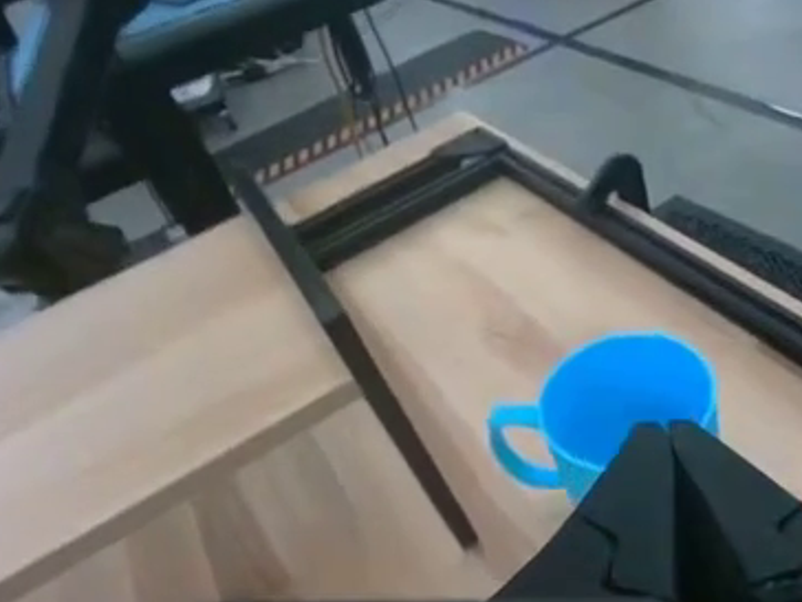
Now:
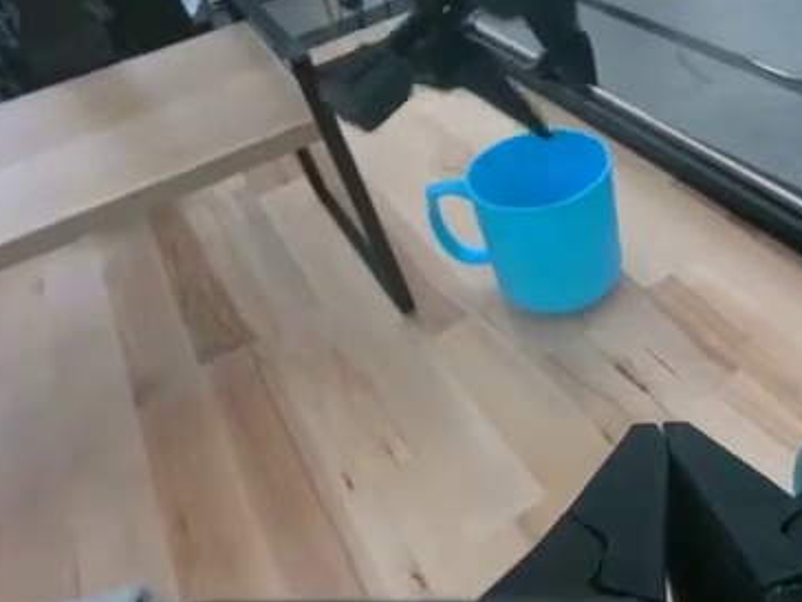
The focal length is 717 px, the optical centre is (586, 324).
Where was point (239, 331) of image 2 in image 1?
[272, 572]
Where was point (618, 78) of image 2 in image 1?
[635, 131]
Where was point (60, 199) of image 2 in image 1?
[49, 513]
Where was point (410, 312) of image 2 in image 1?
[473, 546]
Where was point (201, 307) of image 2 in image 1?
[228, 537]
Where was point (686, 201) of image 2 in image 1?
[785, 377]
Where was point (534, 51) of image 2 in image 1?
[580, 179]
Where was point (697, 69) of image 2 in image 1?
[715, 117]
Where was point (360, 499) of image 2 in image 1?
out of view
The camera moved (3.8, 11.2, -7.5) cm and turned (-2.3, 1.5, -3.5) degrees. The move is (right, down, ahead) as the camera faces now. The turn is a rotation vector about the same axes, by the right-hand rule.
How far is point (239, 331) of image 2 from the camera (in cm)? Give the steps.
Match in image 1: (272, 572)
Lens distortion: small
Without the rotation = (272, 572) rotated by (2.3, -1.5, 3.5) degrees = (240, 523)
Disparity in y = 523 - 331 = 192 px
Pixels from centre = 523 - 324 = 199 px
Depth = (focal length * move down - pixels from centre * move ahead) / disparity = (717 * 11.2 - 199 * (-7.5)) / 192 = (8030.4 - (-1492.5)) / 192 = 9522.9 / 192 = 49.6 cm
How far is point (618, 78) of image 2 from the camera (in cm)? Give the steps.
Match in image 1: (635, 131)
Lens distortion: small
Without the rotation = (635, 131) rotated by (2.3, -1.5, 3.5) degrees = (629, 103)
Disparity in y = 103 - 78 = 25 px
Pixels from centre = 103 - 324 = -221 px
Depth = (focal length * move down - pixels from centre * move ahead) / disparity = (717 * 11.2 - (-221) * (-7.5)) / 25 = (8030.4 - 1657.5) / 25 = 6372.9 / 25 = 254.9 cm
